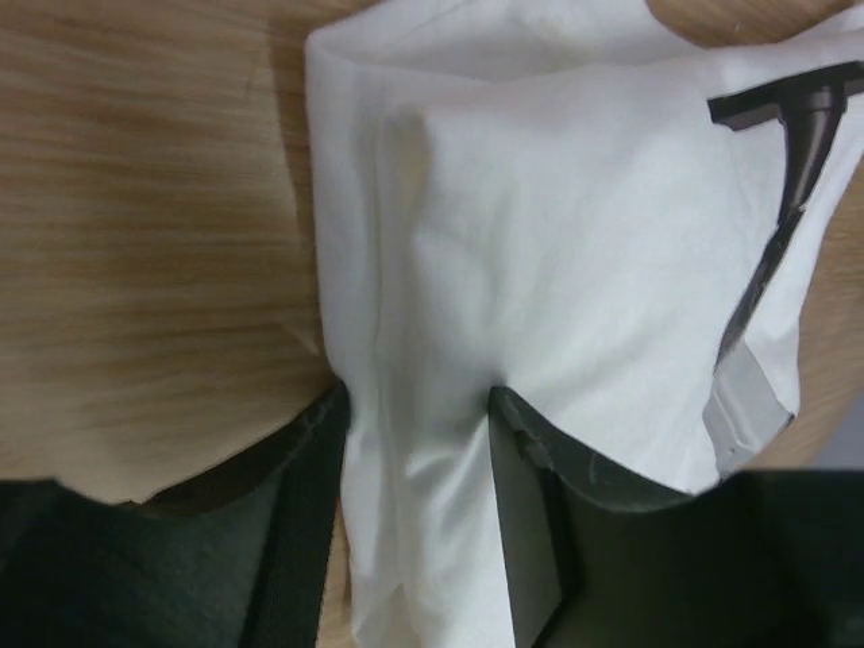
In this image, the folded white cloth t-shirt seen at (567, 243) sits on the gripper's right.
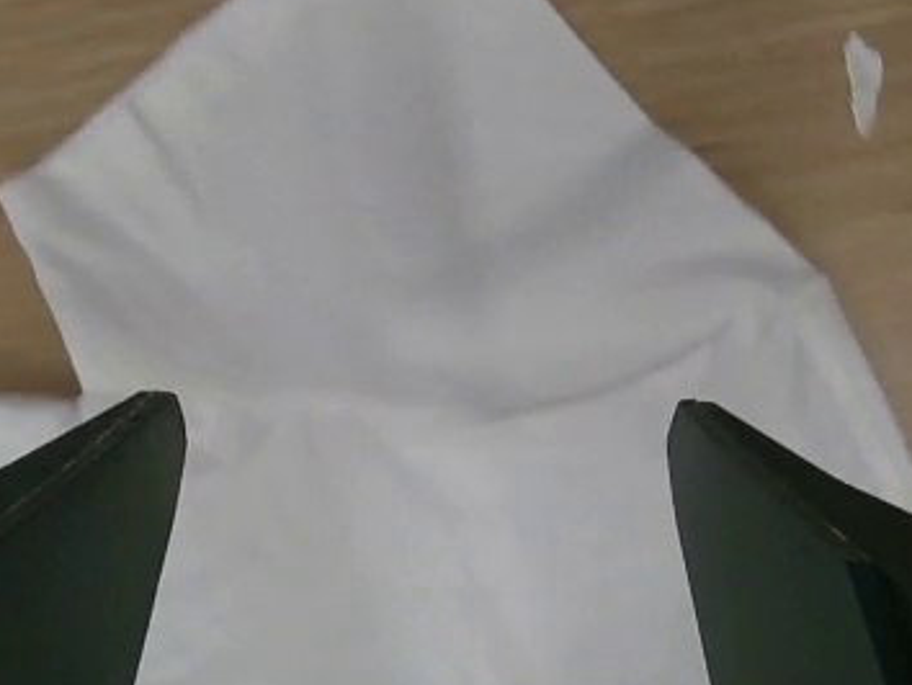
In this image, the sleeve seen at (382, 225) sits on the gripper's left.
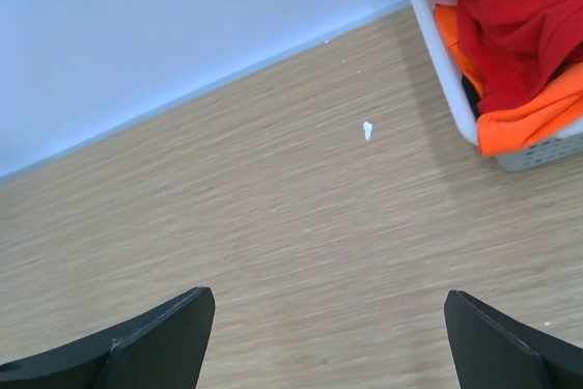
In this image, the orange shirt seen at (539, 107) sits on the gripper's right.
